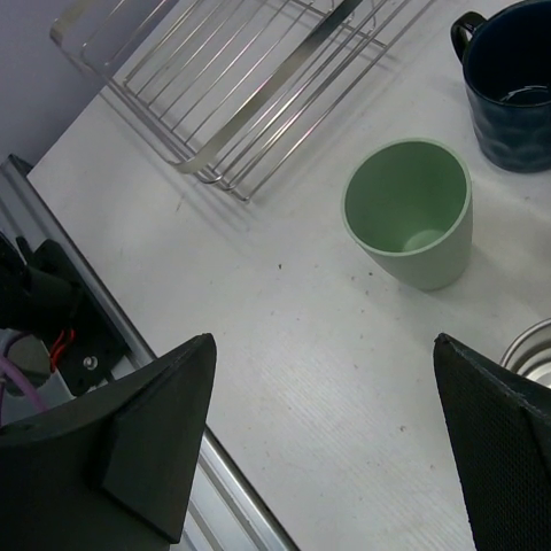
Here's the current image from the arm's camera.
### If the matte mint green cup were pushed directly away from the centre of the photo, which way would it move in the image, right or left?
right

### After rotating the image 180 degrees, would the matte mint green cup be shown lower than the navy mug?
no

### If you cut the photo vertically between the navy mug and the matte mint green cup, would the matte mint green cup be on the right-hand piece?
no

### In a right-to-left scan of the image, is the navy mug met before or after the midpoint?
before

